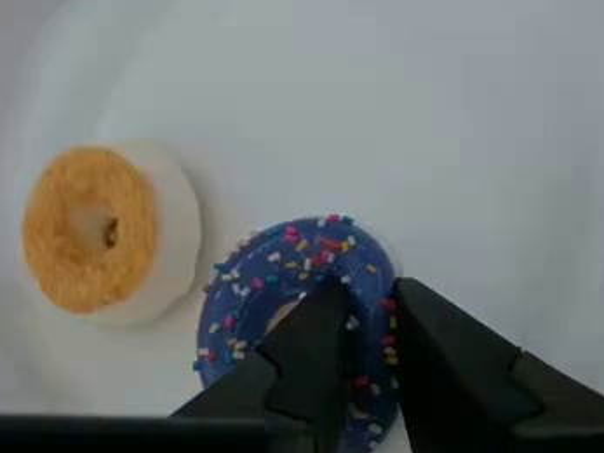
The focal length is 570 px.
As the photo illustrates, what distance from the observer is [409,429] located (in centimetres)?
8.8

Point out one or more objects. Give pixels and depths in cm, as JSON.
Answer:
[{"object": "white plate", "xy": [467, 81], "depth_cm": 13.9}, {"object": "purple sprinkled mini donut", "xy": [260, 279], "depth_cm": 10.2}, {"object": "orange mini donut", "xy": [93, 229], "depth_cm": 13.9}]

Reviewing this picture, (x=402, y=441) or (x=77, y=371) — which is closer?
(x=402, y=441)

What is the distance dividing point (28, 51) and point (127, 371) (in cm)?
10.1

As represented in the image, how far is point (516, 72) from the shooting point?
0.135m

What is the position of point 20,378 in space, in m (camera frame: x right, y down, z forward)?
(-0.072, 0.039, 0.143)

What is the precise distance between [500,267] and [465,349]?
0.196 ft

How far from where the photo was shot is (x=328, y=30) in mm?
151

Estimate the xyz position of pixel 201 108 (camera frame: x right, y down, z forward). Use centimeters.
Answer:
(-2.8, -3.3, 15.7)

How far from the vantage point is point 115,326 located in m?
0.148

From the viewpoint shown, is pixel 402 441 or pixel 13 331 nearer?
pixel 402 441

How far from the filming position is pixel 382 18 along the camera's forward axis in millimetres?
148

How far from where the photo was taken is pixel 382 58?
14.6 centimetres

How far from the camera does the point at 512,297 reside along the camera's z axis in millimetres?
125

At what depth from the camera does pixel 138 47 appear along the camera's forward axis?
165 mm

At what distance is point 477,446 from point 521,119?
9.2 centimetres

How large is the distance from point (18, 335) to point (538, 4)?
0.155 m
